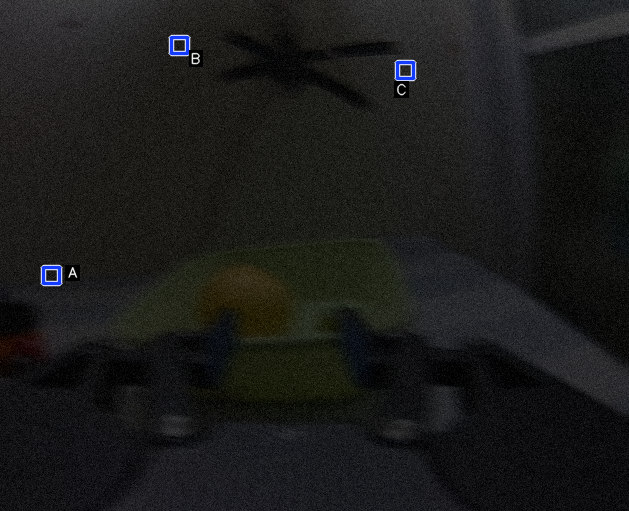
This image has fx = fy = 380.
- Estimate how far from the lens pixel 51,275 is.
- 51.1 cm
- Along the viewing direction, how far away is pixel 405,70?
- 46.7 cm
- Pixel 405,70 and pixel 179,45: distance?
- 31.1 cm
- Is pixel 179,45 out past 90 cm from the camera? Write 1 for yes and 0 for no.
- 0
